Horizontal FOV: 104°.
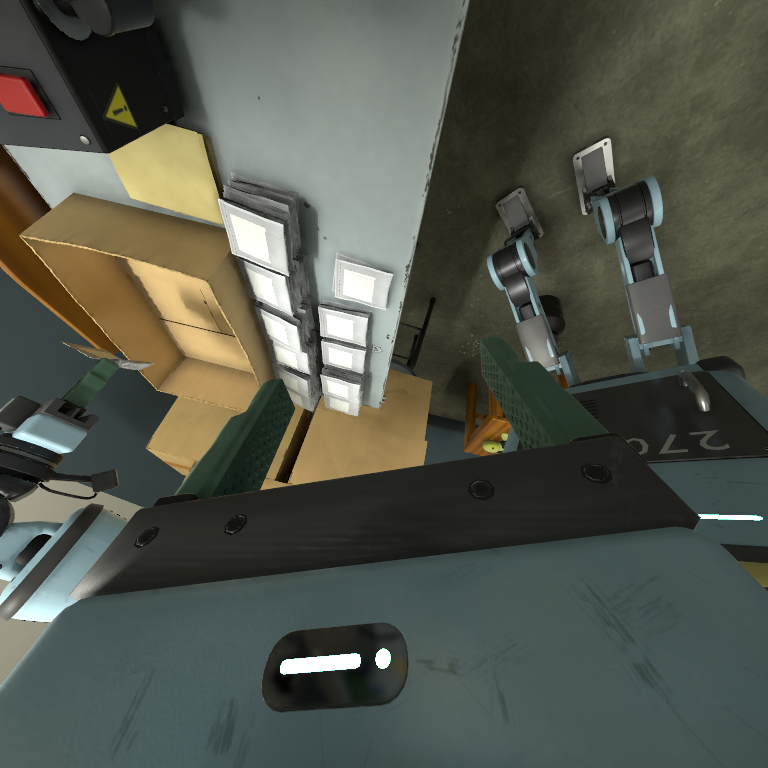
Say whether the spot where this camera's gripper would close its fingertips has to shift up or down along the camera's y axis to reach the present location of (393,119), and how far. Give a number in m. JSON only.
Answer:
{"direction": "up", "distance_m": 0.273}

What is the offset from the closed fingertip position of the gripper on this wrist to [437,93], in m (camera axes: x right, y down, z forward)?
(0.053, -0.279, 0.140)

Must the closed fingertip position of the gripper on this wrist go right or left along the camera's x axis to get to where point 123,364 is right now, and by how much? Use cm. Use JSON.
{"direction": "left", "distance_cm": 38.6}

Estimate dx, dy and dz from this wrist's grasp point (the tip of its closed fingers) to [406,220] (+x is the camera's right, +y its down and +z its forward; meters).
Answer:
(0.031, -0.212, 0.244)

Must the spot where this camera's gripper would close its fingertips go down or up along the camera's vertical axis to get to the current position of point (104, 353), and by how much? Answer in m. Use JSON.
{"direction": "up", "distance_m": 0.043}

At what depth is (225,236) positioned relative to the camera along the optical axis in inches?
17.64

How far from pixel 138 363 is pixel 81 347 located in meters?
0.071

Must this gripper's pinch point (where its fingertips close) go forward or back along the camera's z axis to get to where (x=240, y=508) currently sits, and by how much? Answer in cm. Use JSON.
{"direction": "back", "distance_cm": 8.7}

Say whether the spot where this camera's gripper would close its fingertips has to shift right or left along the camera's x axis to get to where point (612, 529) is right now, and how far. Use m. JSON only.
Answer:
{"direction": "right", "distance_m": 0.036}

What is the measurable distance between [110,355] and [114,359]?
0.050m

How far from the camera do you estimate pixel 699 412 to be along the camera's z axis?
39.3 centimetres

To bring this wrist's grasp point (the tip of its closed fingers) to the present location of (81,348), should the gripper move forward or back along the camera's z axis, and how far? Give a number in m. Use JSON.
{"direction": "forward", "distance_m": 0.280}

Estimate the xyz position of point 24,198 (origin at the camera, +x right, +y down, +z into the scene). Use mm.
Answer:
(-562, -290, 470)

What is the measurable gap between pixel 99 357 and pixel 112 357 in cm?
3.5

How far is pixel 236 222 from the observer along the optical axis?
1.246ft

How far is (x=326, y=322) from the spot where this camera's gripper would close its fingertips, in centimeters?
42.8

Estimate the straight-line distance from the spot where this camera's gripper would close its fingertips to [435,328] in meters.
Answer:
1.451

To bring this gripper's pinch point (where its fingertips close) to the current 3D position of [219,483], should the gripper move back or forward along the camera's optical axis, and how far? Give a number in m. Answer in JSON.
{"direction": "back", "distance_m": 0.058}

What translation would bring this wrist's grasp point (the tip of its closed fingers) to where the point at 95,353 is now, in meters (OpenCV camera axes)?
(-0.423, -0.041, 0.289)

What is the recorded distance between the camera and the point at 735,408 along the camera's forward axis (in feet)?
1.226
